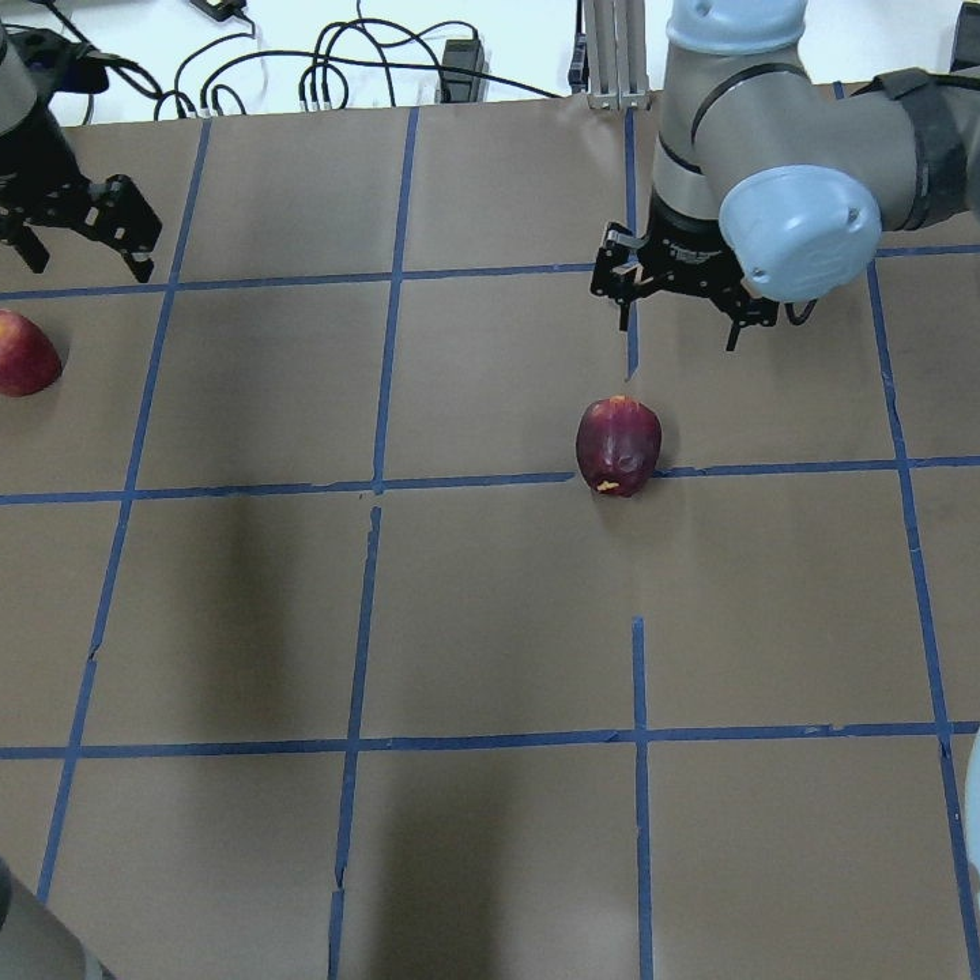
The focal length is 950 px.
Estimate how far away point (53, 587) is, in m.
0.869
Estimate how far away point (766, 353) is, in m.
0.935
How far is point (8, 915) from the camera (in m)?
0.363
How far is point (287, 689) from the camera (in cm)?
82.1
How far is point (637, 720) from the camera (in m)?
0.793
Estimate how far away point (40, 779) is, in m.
0.800
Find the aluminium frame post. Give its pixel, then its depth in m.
(615, 30), 0.976 m
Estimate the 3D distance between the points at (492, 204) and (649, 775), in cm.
62.1
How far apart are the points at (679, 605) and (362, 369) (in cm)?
39.6
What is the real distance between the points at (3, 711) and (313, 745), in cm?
28.0
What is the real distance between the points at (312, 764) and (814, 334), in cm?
60.8
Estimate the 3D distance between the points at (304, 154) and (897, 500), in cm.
75.5
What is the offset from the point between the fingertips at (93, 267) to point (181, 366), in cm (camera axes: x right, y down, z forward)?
1.0, 6.6, 14.4
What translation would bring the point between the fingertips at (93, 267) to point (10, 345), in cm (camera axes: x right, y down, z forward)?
-13.1, 5.2, 9.5
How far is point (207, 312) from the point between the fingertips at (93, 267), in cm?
17.9
